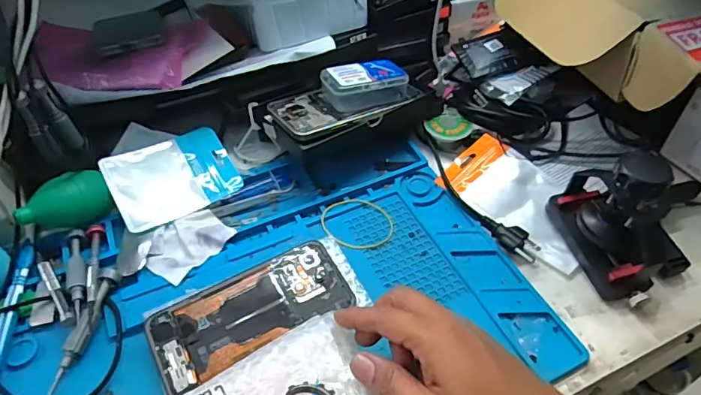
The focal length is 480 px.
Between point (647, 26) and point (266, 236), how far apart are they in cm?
39.0

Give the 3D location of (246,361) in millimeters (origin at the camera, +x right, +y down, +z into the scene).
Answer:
(-74, 117, 345)

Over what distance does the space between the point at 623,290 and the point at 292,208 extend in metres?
0.310

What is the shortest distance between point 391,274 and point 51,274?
30.4cm

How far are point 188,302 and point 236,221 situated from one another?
0.349ft

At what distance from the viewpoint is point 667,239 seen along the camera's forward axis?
43.7 centimetres

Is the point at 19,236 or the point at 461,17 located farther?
the point at 461,17

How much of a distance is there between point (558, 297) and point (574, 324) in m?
0.028

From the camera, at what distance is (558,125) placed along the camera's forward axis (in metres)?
0.564

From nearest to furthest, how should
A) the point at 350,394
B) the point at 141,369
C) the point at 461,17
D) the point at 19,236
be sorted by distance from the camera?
the point at 350,394
the point at 141,369
the point at 19,236
the point at 461,17

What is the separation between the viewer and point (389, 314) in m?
0.328

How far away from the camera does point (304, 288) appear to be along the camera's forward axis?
16.25 inches

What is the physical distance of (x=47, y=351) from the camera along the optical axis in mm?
397

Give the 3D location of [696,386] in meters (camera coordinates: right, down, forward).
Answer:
(0.845, 0.460, 1.176)

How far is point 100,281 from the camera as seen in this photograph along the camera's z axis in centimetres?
41.6

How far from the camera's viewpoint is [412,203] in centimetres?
49.4

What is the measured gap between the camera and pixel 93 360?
0.387 m

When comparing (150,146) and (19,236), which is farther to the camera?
(150,146)

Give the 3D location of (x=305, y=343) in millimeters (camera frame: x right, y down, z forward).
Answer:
(-33, 106, 350)

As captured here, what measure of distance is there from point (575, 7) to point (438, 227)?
25.2 cm

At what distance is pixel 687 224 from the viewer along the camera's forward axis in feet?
1.554

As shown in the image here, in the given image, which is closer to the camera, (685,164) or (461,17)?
(685,164)

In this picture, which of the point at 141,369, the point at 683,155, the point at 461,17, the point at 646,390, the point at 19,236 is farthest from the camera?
the point at 646,390
